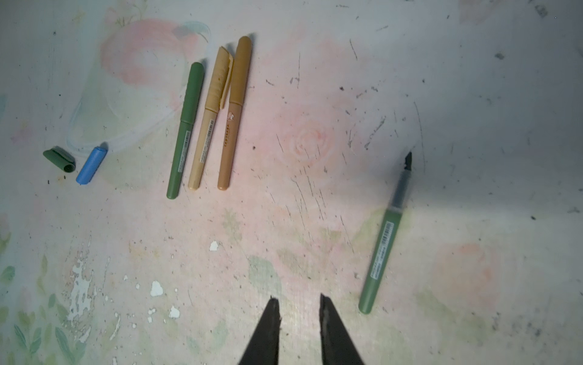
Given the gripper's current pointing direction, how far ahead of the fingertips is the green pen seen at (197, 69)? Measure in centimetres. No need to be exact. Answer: About 18 cm.
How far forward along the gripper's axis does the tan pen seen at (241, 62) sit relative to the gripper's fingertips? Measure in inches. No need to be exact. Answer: About 7 in.
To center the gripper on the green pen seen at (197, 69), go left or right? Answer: Left.
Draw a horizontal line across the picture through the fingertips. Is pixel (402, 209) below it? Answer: No.
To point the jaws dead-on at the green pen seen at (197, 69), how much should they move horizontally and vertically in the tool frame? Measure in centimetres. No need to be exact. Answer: Left 10 cm; up 10 cm.
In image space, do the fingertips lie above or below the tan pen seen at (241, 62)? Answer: Below.
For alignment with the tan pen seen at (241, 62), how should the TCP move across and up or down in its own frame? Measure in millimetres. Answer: Left 49 mm; up 102 mm.
